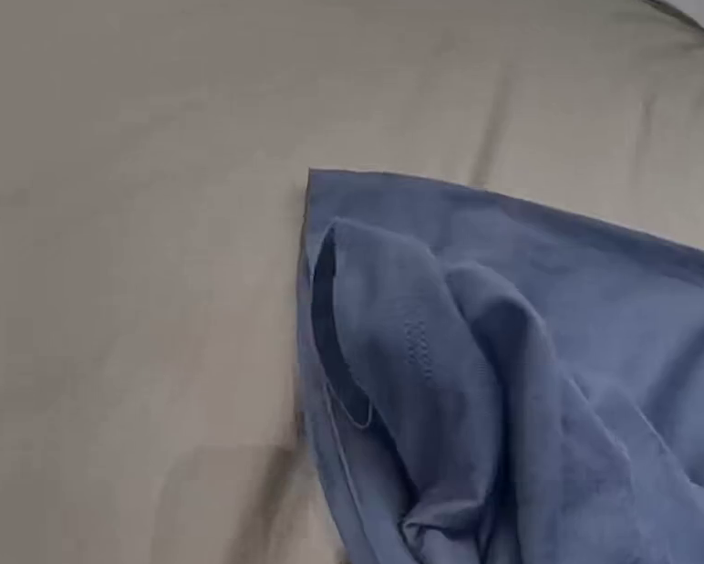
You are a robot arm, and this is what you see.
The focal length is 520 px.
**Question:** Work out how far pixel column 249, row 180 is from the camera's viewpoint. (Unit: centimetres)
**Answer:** 27.7 centimetres

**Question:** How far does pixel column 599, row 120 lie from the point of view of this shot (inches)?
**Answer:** 15.9 inches

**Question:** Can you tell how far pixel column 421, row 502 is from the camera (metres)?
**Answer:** 0.145 metres

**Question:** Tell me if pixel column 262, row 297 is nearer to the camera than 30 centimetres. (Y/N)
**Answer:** Y

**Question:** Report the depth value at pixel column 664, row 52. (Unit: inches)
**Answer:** 25.0 inches

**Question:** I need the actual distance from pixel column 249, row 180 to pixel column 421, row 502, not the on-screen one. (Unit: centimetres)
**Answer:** 19.4 centimetres

